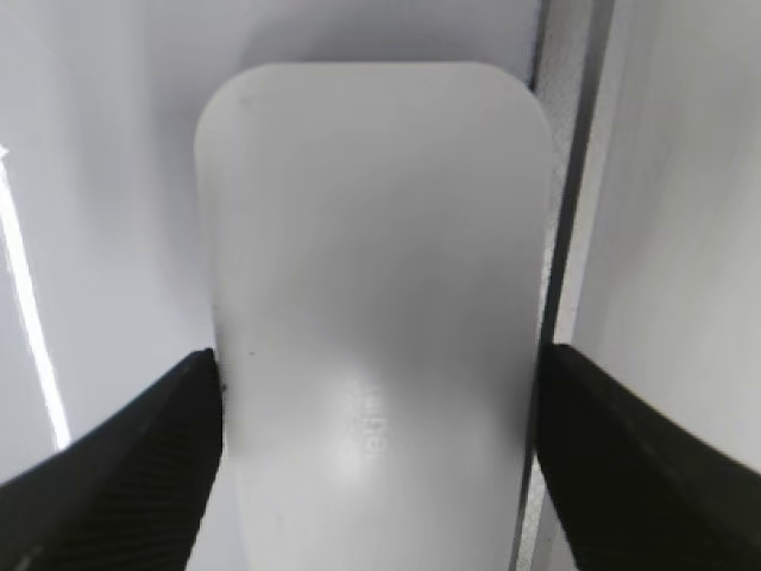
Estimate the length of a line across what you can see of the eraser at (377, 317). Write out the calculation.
Actual size ≈ 6.1 cm
Edges: (214, 317), (539, 317)
Size in pixels = 539 - 214 = 325 px
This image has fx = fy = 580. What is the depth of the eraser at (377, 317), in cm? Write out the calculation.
Depth = focal length × actual size / size in pixels = 580 × 6.1 / 325 = 10.9 cm
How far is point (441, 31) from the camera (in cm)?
12.2
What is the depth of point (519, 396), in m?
0.115
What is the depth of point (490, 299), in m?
0.108
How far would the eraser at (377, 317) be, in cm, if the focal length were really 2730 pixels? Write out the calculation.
Depth = focal length × actual size / size in pixels = 2730 × 6.1 / 325 = 51.2 cm
